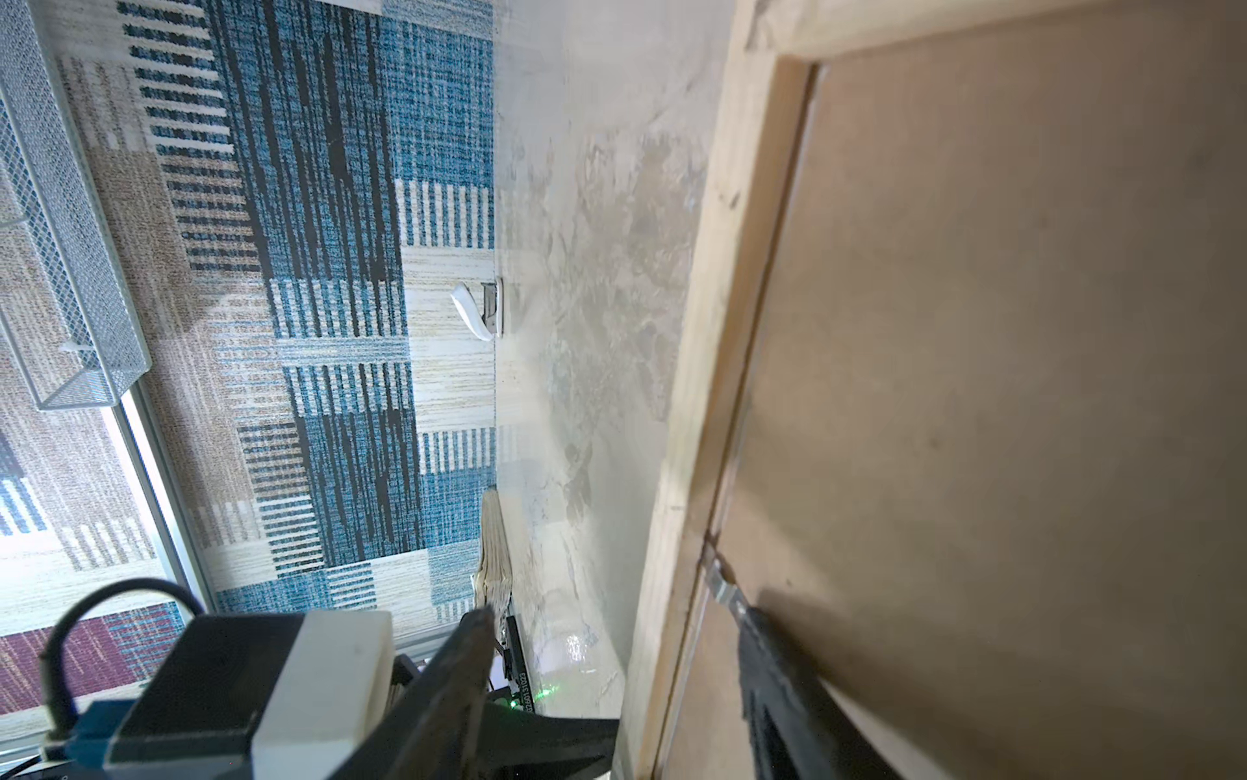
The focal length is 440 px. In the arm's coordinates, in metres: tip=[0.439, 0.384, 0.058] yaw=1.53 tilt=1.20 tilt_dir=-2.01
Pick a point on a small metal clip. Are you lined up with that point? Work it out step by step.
Small metal clip: at (721, 580)
Where the gripper would land if lowered straight down: (732, 601)
Offset right in the picture ≈ -0.004 m
Offset up in the picture ≈ 0.003 m
Picture right, in the arm's axes = (cos(yaw), sin(yaw)) = (cos(1.53), sin(1.53)) = (0.041, 0.999)
Picture up, in the arm's axes = (-sin(yaw), cos(yaw)) = (-0.999, 0.041)
Move = offset right × picture right + offset up × picture up = -0.004 × (0.041, 0.999) + 0.003 × (-0.999, 0.041) = (-0.003, -0.004) m
Goal = tip + move = (0.439, 0.384) + (-0.003, -0.004) = (0.436, 0.380) m
Length of the move = √((-0.003)² + (-0.004)²) = 0.005 m
Lined up (within 0.02 m)? 0.005 < 0.02, so yes
